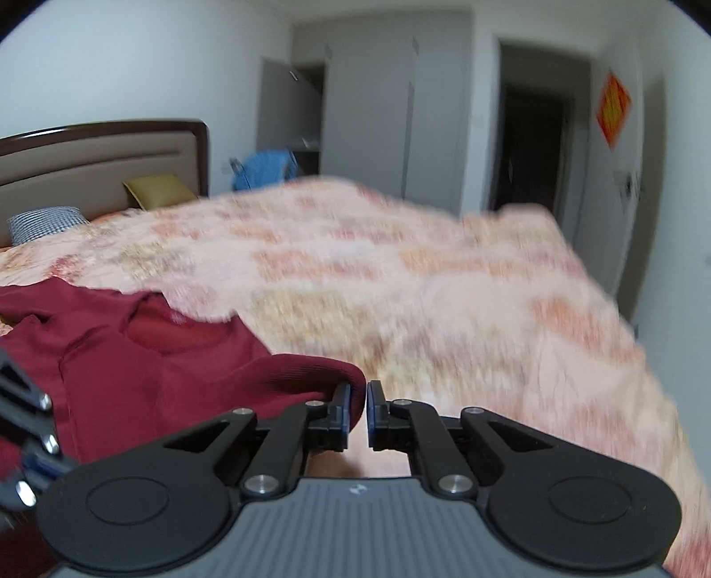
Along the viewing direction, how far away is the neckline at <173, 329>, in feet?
1.1 ft.
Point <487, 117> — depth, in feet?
6.8 ft.
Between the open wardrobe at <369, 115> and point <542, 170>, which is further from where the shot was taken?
Point <542, 170>.
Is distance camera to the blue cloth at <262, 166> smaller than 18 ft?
Yes.
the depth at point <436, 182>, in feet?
8.0 ft.
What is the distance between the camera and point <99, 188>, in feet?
4.3 ft.
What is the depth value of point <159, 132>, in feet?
5.2 ft.
